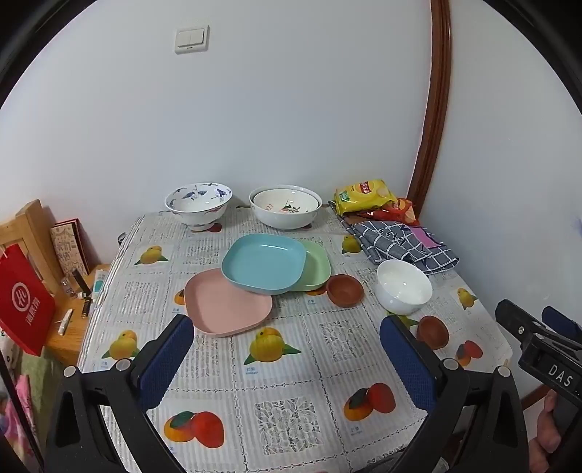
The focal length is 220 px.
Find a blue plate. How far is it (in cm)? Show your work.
Pixel: (263, 263)
Edges: (225, 255), (302, 271)
Apparent size = √((302 − 225)² + (271 − 255)²) = 79 px
True size ≈ 14.3 cm
Depth = focal length × true size / apparent size = 220 × 14.3 / 79 = 39.8 cm
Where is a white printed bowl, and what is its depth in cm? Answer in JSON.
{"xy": [199, 204], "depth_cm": 59.7}
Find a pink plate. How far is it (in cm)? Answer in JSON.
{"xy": [221, 309], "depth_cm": 36.1}
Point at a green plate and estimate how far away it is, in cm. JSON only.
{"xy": [316, 273], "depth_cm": 45.3}
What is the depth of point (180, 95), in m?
0.435
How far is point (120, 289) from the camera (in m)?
0.360
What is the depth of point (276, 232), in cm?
56.5
